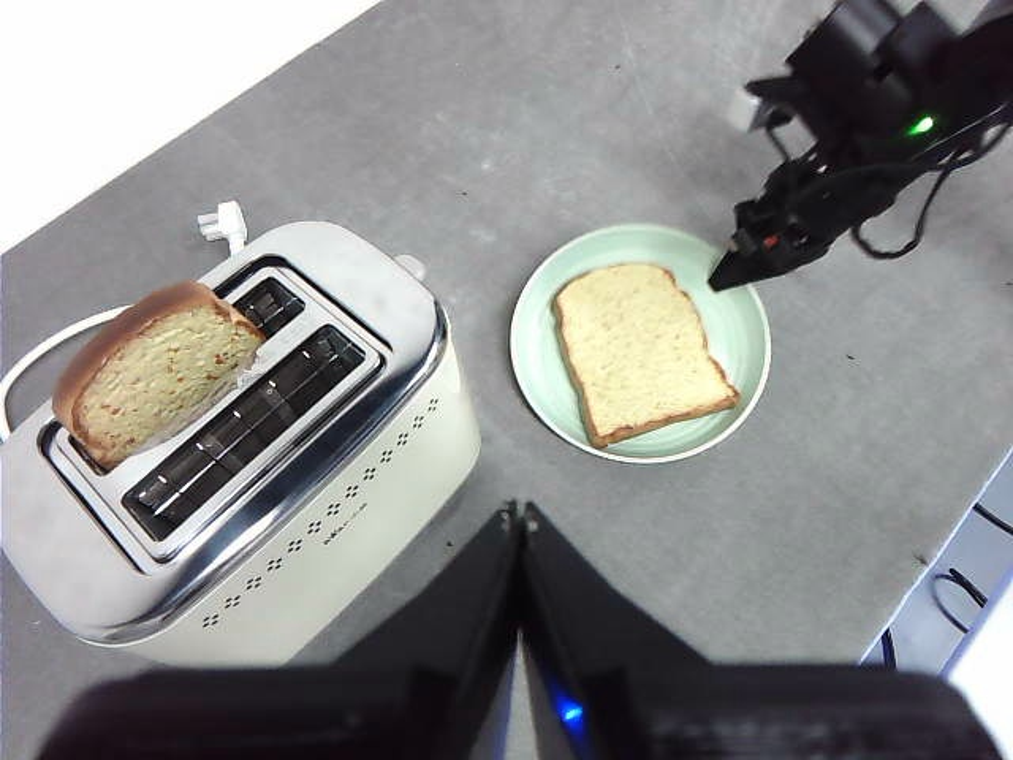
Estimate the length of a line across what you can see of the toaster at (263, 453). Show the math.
Real size ~ 24.1 cm
Endpoints: (58, 618), (442, 310)
Size in the image = sqrt((442 - 58)**2 + (618 - 310)**2) = 492 px
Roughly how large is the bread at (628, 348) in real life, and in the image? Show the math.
Real size ~ 11.9 cm
Endpoints: (568, 368), (702, 326)
Size in the image = sqrt((702 - 568)**2 + (368 - 326)**2) = 140 px
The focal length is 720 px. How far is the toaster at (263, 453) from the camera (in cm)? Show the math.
Depth = focal length * real size / size in the image = 720 * 24.1 / 492 = 35.3 cm
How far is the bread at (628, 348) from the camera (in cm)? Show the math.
Depth = focal length * real size / size in the image = 720 * 11.9 / 140 = 61.2 cm
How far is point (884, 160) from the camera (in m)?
0.436
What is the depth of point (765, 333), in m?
0.576
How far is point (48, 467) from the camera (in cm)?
37.8
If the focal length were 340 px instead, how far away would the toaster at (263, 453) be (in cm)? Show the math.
Depth = focal length * real size / size in the image = 340 * 24.1 / 492 = 16.7 cm
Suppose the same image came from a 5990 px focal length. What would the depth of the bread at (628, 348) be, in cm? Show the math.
Depth = focal length * real size / size in the image = 5990 * 11.9 / 140 = 509.1 cm
